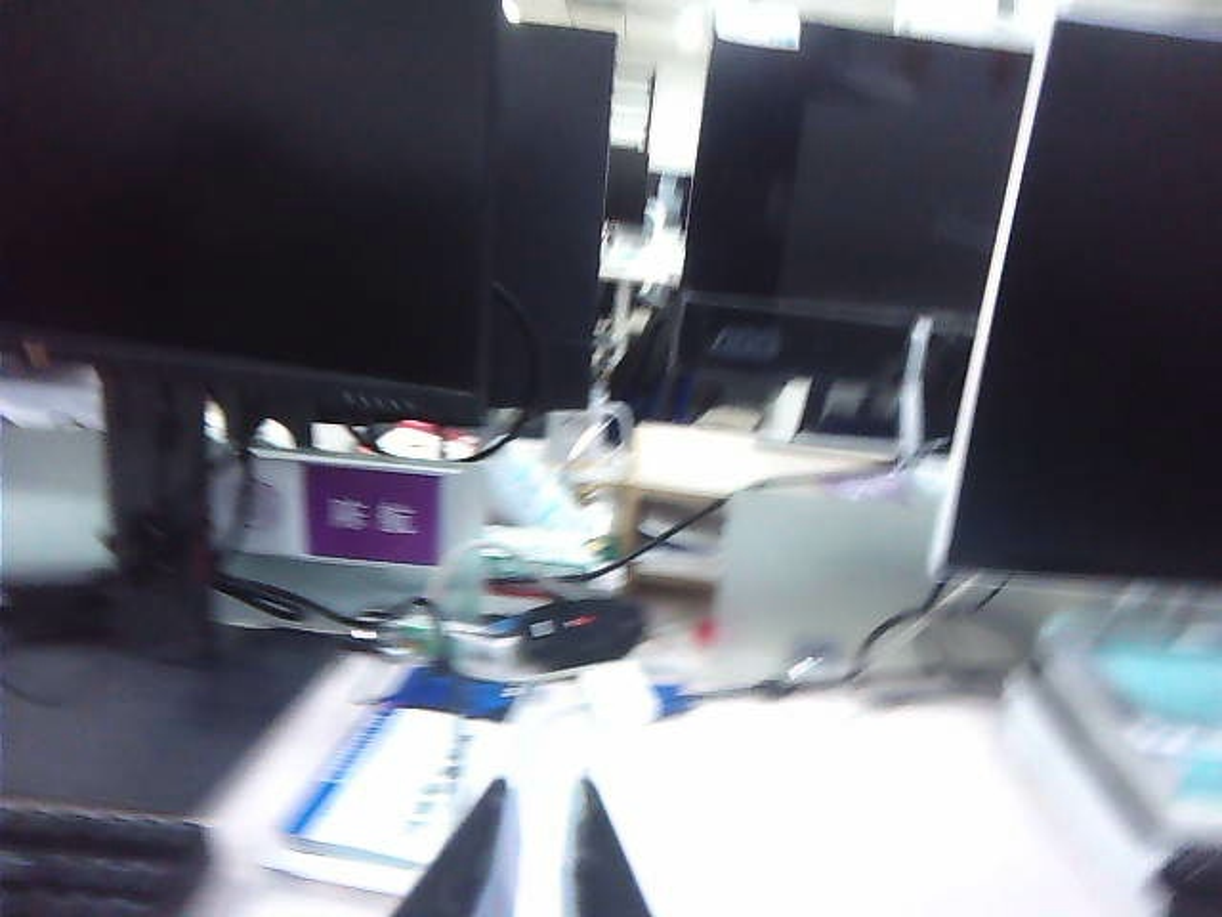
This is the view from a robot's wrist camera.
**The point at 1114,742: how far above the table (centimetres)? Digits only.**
6.8

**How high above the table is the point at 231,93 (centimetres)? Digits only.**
40.1

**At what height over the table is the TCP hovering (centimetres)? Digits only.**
32.2

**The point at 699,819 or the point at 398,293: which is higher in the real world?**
point at 398,293

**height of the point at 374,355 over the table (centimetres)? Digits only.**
27.2

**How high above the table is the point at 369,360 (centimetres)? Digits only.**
26.9

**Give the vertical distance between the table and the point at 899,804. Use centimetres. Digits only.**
0.0

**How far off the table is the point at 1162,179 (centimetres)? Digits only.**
40.8

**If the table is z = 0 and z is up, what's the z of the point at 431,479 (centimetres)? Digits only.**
13.9

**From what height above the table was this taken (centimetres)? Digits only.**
38.9

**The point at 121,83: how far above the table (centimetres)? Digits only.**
40.0

